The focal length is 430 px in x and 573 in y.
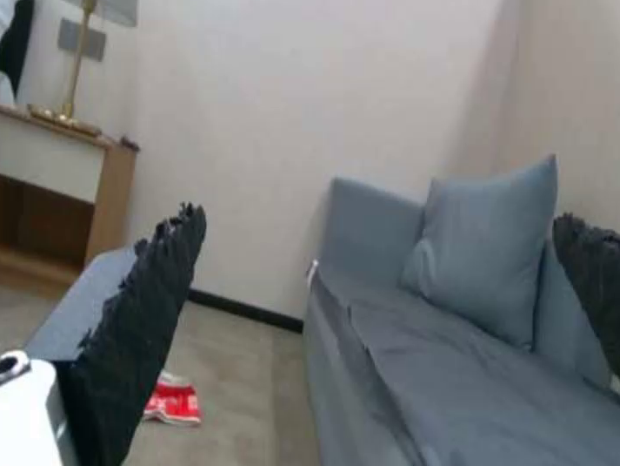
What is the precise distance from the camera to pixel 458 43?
1985 mm

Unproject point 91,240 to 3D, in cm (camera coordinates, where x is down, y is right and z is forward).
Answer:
(1.9, -74.9, 152.6)

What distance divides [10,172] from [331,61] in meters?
1.267

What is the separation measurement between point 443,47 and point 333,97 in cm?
57.2

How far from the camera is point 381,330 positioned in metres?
0.934

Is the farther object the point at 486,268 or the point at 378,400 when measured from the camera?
the point at 486,268

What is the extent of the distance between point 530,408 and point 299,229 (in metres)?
1.330

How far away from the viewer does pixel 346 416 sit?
2.647ft

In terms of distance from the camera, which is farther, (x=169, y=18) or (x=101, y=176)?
(x=169, y=18)

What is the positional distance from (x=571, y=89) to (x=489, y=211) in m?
0.502

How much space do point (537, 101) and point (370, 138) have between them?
0.735m

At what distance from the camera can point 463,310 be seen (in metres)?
1.429

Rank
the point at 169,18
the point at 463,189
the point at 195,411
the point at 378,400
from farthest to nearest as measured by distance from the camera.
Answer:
1. the point at 169,18
2. the point at 463,189
3. the point at 195,411
4. the point at 378,400

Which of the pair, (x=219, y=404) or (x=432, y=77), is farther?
(x=432, y=77)

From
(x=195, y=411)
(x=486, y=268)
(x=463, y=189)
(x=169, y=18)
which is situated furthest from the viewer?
(x=169, y=18)

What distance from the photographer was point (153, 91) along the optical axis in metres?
1.896

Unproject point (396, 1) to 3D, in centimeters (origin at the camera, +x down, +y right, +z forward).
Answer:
(-81.9, 41.3, 195.0)

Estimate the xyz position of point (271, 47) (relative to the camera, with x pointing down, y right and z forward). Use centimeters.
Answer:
(-63.0, -16.8, 192.2)

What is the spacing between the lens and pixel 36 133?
1.472 m

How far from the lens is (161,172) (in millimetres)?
1912

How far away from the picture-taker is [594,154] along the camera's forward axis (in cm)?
134.8

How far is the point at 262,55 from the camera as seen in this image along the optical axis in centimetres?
192.1

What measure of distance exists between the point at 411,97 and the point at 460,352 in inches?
48.76
